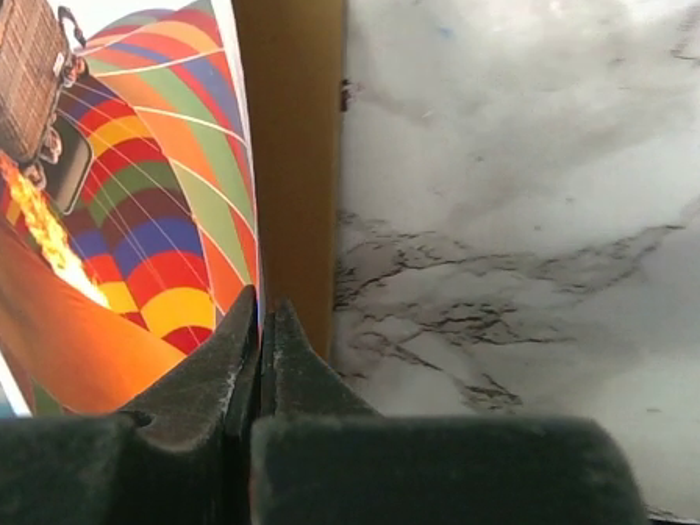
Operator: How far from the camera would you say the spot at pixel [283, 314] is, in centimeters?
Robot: 12.9 cm
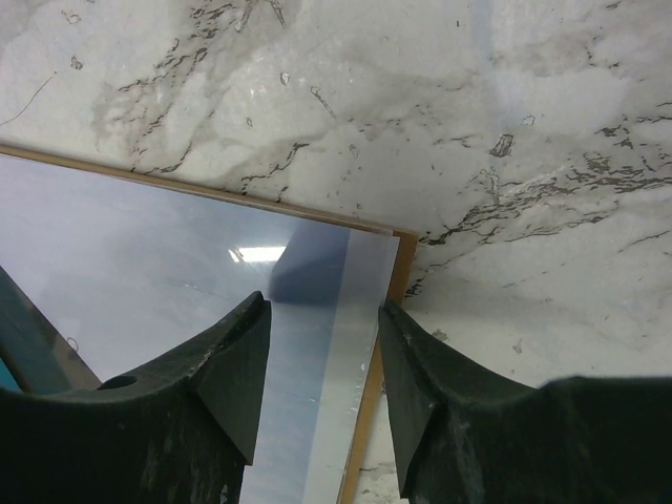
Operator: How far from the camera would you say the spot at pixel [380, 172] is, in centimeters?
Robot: 13.4 cm
